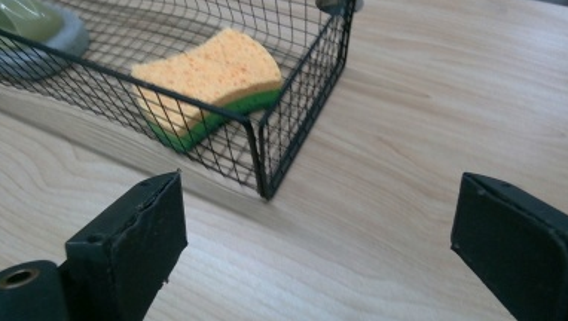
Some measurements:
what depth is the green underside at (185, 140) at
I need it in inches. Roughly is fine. Roughly 9 in.
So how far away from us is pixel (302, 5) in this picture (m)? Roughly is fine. Roughly 0.33 m.
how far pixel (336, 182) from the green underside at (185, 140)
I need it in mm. Roughly 106 mm.
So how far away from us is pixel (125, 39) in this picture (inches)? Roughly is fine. Roughly 12 in.
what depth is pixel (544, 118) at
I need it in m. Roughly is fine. Roughly 0.24 m.
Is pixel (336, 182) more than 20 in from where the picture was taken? No.
